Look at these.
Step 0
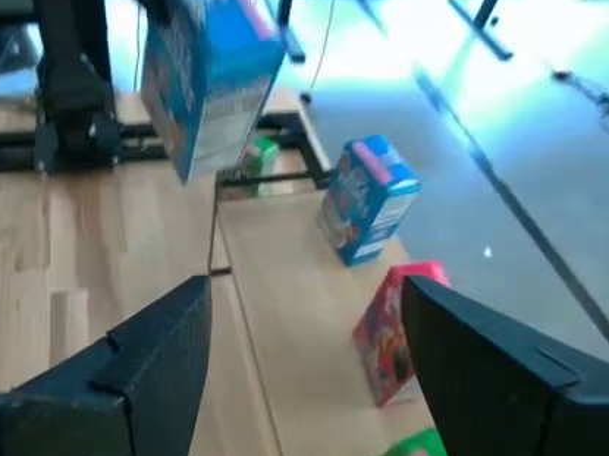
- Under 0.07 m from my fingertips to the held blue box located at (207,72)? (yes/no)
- No.
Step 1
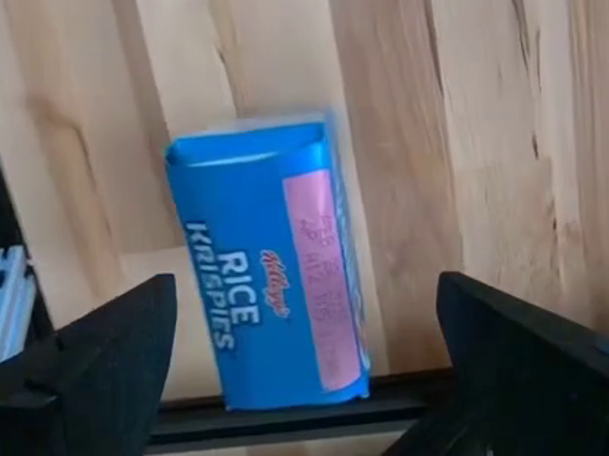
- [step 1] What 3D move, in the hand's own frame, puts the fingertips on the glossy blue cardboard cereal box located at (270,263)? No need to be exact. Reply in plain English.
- Shift 0.01 m to the left, 0.00 m up and 0.01 m forward.
